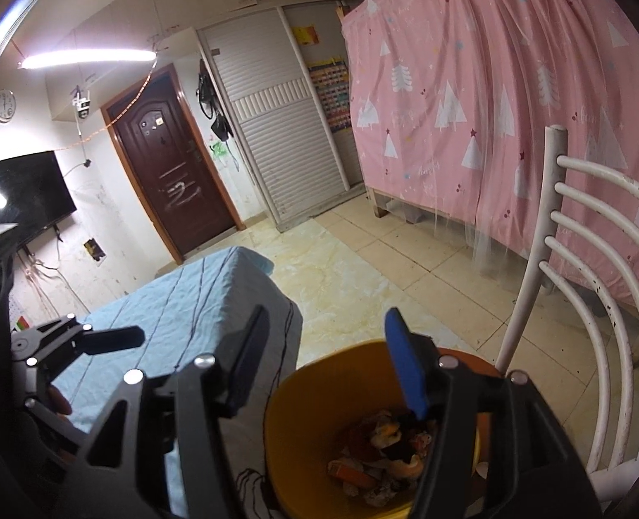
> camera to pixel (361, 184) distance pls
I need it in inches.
about 92.8 in
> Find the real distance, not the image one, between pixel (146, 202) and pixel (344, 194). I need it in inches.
about 80.7 in
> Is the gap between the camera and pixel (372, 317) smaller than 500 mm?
no
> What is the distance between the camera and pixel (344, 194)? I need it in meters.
about 2.319 m
